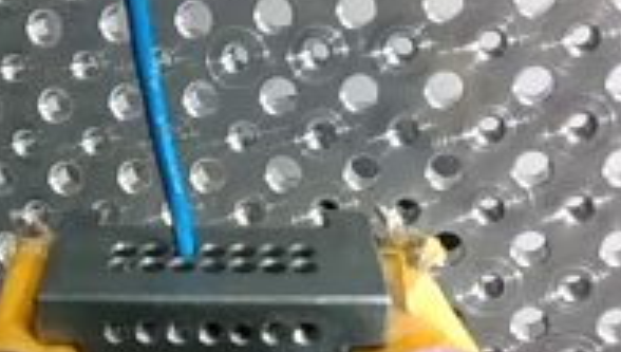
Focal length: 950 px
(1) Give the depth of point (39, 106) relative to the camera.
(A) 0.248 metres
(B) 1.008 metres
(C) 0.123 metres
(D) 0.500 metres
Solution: (A) 0.248 metres
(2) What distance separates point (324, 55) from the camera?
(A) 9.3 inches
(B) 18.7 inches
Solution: (A) 9.3 inches
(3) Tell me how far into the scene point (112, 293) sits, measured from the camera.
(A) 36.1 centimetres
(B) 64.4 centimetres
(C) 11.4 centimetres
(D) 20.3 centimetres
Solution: (C) 11.4 centimetres
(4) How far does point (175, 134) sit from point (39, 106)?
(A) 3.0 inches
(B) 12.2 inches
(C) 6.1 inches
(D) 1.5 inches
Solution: (D) 1.5 inches
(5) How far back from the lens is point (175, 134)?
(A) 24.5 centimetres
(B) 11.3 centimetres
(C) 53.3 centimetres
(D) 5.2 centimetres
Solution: (A) 24.5 centimetres
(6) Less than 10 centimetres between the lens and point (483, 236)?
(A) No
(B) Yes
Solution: (A) No
